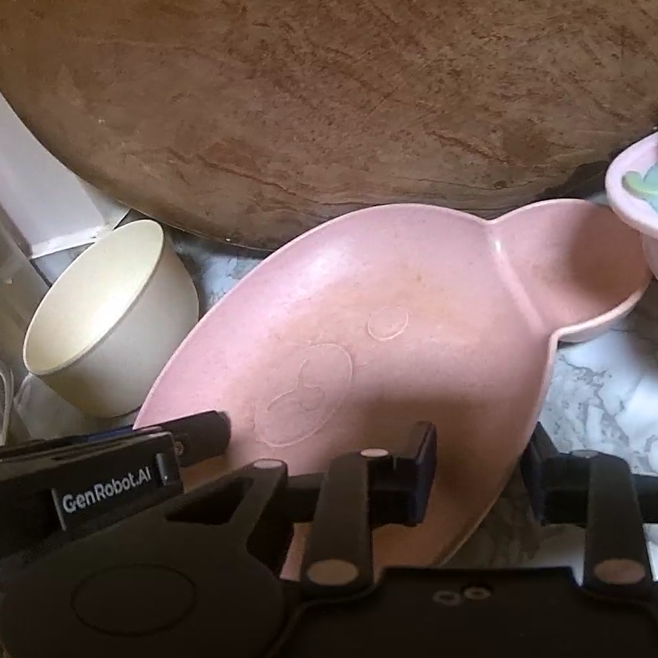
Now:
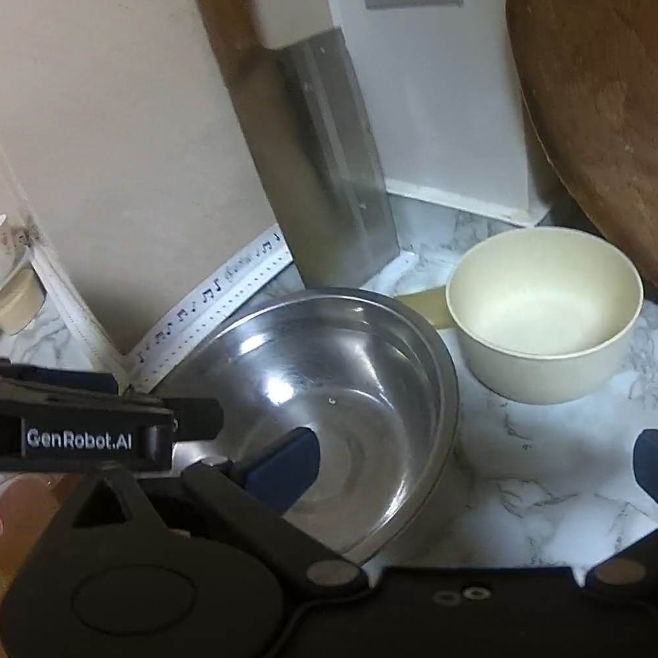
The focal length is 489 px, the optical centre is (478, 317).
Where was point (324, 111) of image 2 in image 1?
out of view
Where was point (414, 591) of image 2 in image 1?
on the gripper
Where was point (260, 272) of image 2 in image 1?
out of view
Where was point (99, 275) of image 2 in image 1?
out of view
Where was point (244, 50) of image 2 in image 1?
out of view
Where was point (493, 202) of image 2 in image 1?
[86, 228]
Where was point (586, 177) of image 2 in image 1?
[97, 168]
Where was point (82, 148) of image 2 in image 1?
out of view
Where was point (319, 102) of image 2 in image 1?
out of view
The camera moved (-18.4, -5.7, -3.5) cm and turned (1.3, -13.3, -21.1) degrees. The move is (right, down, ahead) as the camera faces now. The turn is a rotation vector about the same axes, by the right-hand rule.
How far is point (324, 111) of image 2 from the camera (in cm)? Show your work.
Match in image 1: out of view, so can't triangulate
Depth by eye ≈ 30.4 cm
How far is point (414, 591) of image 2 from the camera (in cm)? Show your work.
Match in image 1: it moves with the camera, so can't triangulate
Depth by eye ≈ 5.4 cm
